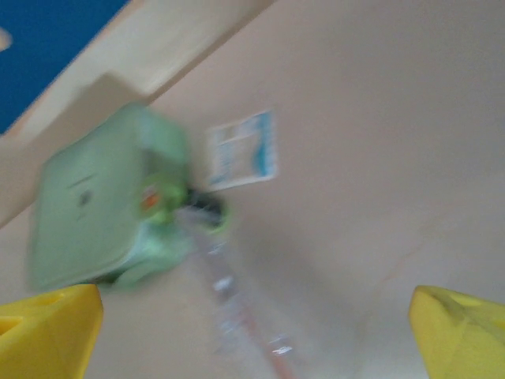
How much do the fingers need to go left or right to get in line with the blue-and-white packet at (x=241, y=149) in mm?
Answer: left: 16 millimetres
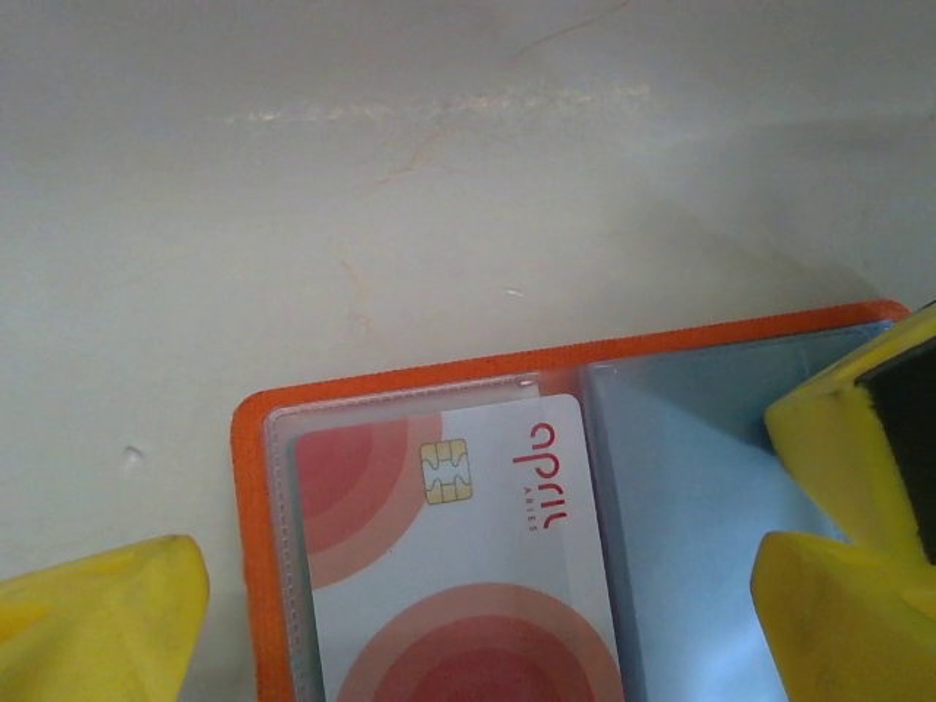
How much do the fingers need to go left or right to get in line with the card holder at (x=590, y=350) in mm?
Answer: right: 24 millimetres
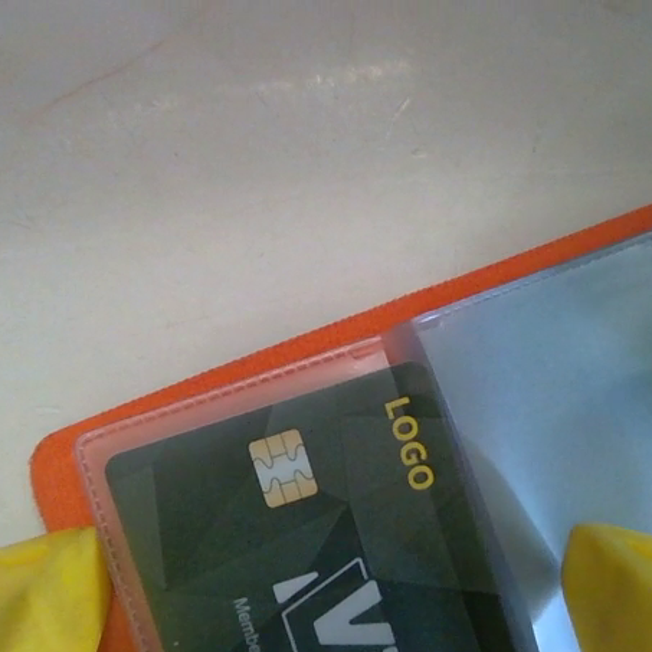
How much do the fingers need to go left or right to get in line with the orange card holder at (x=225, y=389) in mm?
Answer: left: 20 millimetres
